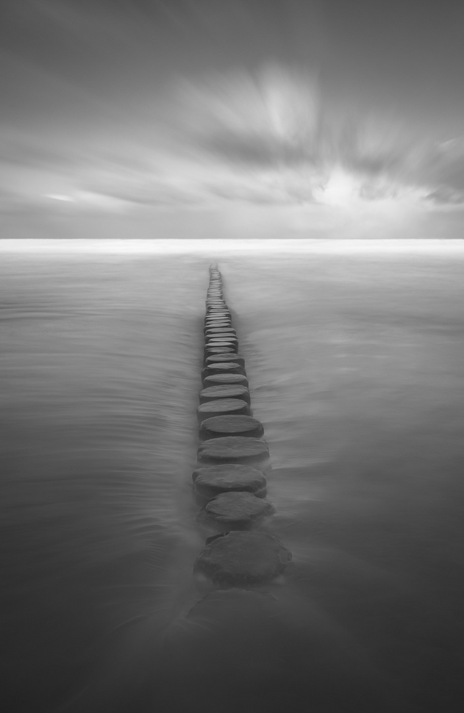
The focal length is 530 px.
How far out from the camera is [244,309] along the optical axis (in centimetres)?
686

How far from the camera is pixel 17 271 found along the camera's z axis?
12.8m

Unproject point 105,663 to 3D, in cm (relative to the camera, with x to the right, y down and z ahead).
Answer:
(-25, 60, 102)

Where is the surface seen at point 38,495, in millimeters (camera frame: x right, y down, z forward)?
(-647, 465, 1760)

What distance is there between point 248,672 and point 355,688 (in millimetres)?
198

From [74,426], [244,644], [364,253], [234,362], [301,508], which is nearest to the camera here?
[244,644]

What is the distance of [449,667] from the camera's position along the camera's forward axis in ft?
3.30

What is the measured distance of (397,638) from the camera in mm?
1086

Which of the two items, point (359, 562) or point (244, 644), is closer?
point (244, 644)

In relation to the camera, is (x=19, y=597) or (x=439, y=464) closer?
(x=19, y=597)

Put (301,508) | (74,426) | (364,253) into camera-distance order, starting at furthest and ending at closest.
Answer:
(364,253), (74,426), (301,508)

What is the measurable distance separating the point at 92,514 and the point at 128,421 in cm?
99

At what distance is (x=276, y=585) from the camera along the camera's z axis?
4.06ft

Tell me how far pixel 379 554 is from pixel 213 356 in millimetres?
2037

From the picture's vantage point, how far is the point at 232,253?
81.8 ft

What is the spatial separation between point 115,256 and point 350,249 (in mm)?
14320

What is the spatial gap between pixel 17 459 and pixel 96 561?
832mm

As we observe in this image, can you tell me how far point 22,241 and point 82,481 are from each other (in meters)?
58.2

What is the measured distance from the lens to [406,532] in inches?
60.0

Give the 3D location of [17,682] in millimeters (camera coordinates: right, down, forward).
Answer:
(-396, 601, 971)

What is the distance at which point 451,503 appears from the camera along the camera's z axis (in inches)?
67.3

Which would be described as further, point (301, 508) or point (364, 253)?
point (364, 253)

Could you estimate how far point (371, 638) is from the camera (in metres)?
1.09
